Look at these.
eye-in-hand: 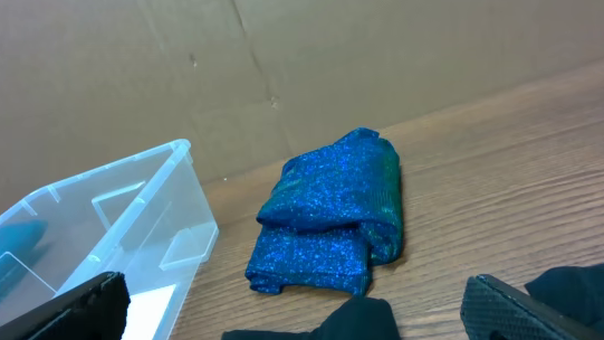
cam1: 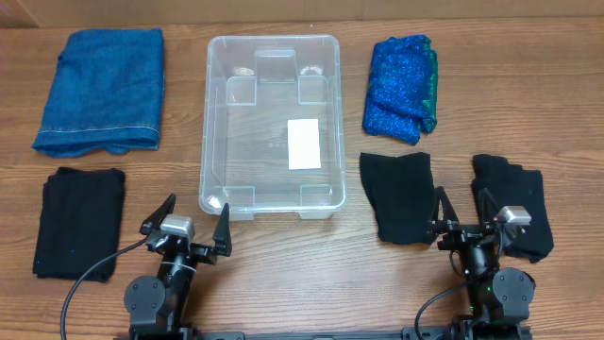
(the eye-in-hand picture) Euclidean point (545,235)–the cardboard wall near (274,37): 442 mm
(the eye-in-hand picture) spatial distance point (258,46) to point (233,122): 139 mm
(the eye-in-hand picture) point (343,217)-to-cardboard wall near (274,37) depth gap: 215 mm
